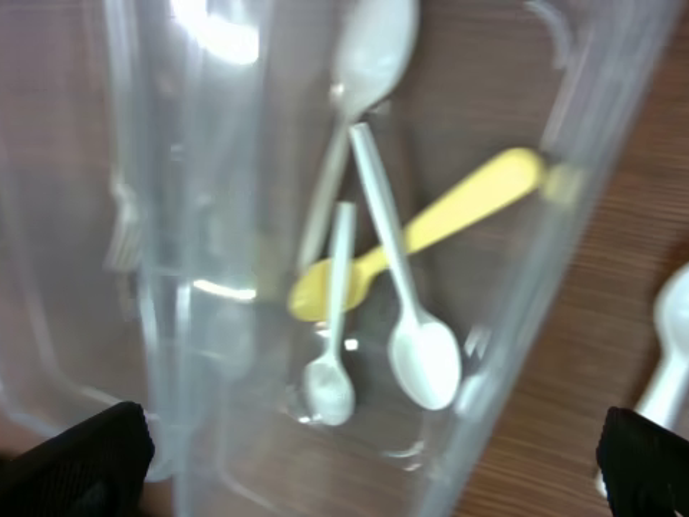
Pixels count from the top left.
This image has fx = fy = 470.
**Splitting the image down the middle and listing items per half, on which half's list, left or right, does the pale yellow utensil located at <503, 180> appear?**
Right.

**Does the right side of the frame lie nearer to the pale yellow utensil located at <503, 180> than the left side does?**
Yes.

